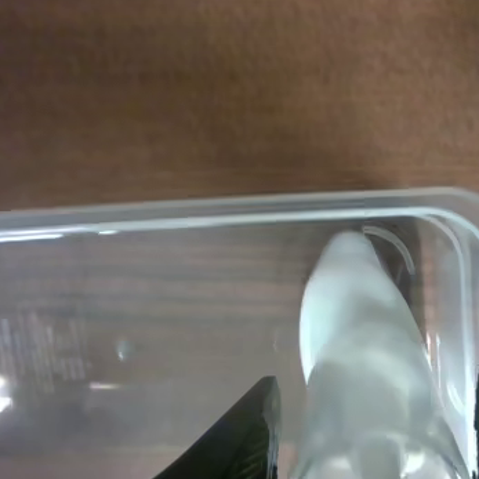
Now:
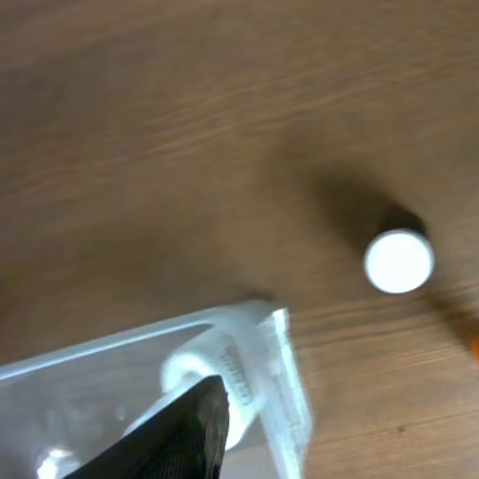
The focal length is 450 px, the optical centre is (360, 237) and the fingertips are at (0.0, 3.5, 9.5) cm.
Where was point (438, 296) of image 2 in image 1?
out of view
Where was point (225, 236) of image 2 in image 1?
[366, 96]
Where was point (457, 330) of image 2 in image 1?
out of view
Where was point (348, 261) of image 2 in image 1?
out of view
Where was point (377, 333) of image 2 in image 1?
out of view
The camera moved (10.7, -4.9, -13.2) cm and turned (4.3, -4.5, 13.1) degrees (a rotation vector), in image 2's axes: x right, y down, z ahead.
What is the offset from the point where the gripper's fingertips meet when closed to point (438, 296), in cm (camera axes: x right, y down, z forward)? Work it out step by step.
Match in image 1: out of view, so can't triangulate
Depth: about 32.9 cm
Right of the camera = (x - centre x) * depth / focal length = (438 - 360) * 32.9 / 450 = 5.7 cm
Down from the camera = (y - centre y) * depth / focal length = (296 - 237) * 32.9 / 450 = 4.3 cm
Offset = (right, down, depth) - fingertips = (5.7, 4.3, 32.9) - (0.0, 3.5, 9.5) = (5.7, 0.8, 23.4) cm
Would the fingertips close on that exact spot? no
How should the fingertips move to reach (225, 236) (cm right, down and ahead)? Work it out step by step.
Match in image 1: (366, 96)
Lens distortion: small
With the camera's turn undone = (366, 96) rotated by (-4.3, 4.5, -13.1) degrees = (373, 130)
Shift in x = 373 - 225 = 148 px
Pixels from centre = 373 - 360 = 13 px
Depth = (focal length * move right - pixels from centre * move ahead) / shift = (450 * 10.7 - 13 * (-13.2)) / 148 = (4815 - (-171.6)) / 148 = 4986.6 / 148 = 33.7 cm
Right of the camera = (x - centre x) * depth / focal length = (225 - 360) * 33.7 / 450 = -10.1 cm
Down from the camera = (y - centre y) * depth / focal length = (236 - 237) * 33.7 / 450 = -0.1 cm
Offset = (right, down, depth) - fingertips = (-10.1, -0.1, 33.7) - (0.0, 3.5, 9.5) = (-10.1, -3.6, 24.2) cm
Would the fingertips close on that exact spot? no
